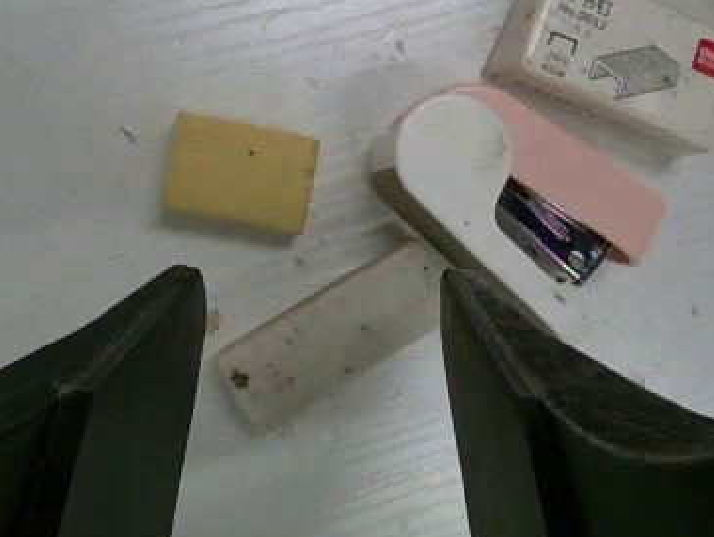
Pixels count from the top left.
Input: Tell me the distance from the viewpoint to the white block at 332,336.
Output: About 18.2 centimetres.
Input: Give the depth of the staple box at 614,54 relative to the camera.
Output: About 17.8 centimetres.
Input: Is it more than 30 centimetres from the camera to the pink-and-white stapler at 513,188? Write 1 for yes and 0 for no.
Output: 0
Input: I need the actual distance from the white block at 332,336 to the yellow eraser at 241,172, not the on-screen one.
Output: About 4.3 centimetres.
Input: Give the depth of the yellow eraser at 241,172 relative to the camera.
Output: About 17.1 centimetres.
